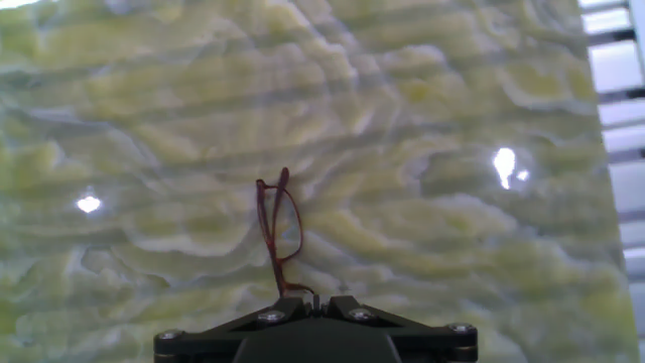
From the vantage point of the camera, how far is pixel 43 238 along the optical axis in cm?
32.2

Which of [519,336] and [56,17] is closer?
[519,336]

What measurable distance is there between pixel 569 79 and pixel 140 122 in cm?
29.6

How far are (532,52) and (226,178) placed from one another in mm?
226

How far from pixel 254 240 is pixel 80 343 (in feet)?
0.464

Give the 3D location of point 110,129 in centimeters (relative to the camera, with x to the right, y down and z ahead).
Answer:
(-15.1, -3.4, 32.2)

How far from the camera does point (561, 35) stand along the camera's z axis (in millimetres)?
309

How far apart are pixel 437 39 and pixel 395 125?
2.57 inches

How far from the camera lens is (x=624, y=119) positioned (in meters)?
0.308

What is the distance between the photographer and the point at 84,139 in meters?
0.322

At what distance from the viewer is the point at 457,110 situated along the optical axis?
311 mm

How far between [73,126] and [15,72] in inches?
2.30

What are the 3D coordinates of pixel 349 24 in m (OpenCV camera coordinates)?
(0.016, -0.106, 0.316)

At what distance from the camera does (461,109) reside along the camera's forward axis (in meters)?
0.311

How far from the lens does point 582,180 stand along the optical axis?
12.05 inches

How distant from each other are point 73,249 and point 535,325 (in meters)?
0.321

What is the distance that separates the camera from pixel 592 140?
1.005ft

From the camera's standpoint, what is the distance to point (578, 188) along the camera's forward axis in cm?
30.6

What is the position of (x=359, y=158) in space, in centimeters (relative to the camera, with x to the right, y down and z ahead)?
(2.3, -1.3, 31.3)
